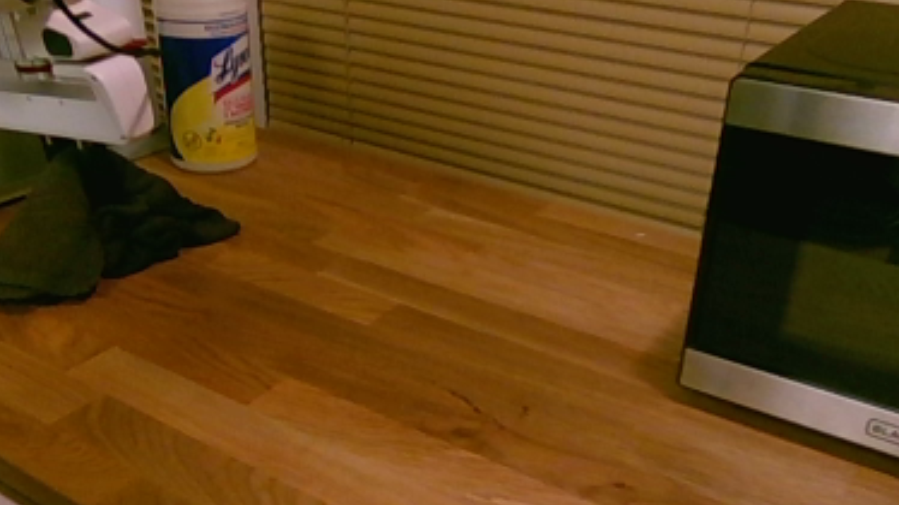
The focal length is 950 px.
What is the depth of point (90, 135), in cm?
86.0
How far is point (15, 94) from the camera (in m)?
0.89
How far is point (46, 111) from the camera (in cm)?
87.7
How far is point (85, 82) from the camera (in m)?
0.83
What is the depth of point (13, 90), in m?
0.89
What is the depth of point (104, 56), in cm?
82.2
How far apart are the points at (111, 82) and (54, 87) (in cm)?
7.9
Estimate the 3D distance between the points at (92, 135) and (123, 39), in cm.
9.1
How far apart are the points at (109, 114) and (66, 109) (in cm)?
5.9
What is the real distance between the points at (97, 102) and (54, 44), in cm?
5.7
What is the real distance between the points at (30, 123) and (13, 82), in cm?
3.9
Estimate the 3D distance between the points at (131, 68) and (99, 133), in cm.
6.5
